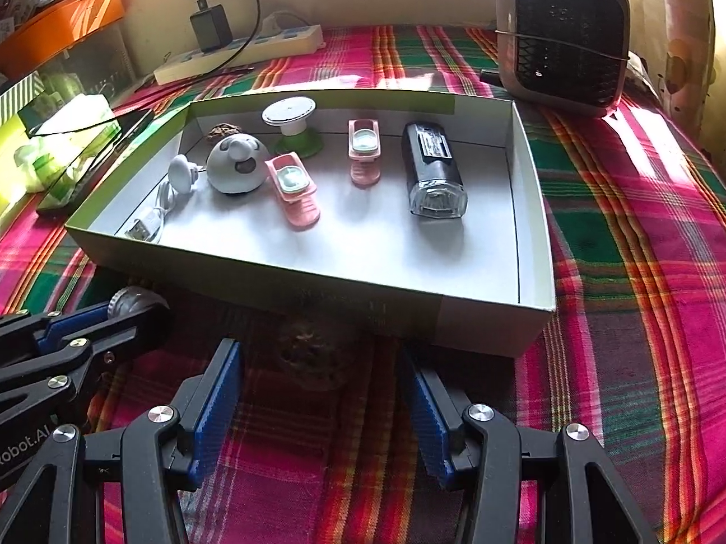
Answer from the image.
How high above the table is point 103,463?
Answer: 5.9 cm
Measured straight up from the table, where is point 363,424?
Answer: 0.0 cm
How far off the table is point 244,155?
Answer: 2.2 cm
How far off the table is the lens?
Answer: 12.4 cm
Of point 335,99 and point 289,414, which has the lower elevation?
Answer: point 289,414
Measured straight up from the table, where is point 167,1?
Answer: 12.7 cm
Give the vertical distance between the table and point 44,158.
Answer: 3.5 cm
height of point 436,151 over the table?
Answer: 2.4 cm
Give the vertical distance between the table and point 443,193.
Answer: 1.8 cm
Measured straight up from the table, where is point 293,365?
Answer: 2.3 cm
